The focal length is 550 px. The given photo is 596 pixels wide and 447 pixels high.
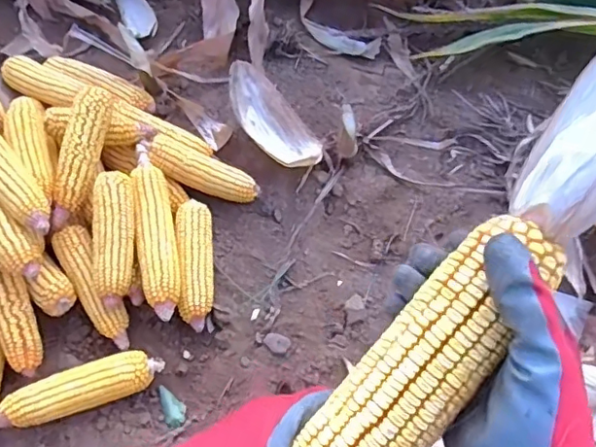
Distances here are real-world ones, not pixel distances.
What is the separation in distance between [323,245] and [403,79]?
37.1cm

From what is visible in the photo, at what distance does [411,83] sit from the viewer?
1.00m

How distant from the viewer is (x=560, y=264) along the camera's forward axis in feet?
0.92

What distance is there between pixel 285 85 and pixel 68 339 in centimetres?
56.0

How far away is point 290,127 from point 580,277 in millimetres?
507

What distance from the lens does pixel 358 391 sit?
28.3 cm

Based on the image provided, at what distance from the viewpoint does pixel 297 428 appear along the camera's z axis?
0.978 feet

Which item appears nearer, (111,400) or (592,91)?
(592,91)

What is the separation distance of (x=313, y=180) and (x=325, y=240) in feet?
0.35

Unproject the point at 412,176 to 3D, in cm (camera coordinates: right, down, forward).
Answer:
(19.2, -7.9, 93.2)

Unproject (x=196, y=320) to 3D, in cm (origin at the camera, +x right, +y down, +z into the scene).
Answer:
(-14.3, 13.7, 77.9)

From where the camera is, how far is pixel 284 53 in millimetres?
1018

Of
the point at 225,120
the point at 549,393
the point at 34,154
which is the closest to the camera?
the point at 549,393

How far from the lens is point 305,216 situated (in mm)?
883

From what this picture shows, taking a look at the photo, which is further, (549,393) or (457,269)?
(457,269)

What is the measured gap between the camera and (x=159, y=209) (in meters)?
0.79

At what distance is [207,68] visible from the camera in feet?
3.25

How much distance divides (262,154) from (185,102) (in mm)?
170

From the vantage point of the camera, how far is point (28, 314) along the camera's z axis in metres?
0.73

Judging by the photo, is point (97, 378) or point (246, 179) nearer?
point (97, 378)

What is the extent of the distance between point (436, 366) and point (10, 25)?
1.14 meters

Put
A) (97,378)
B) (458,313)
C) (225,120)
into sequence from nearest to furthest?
(458,313)
(97,378)
(225,120)

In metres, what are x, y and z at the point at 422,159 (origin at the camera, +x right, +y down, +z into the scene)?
(0.211, -0.108, 0.946)
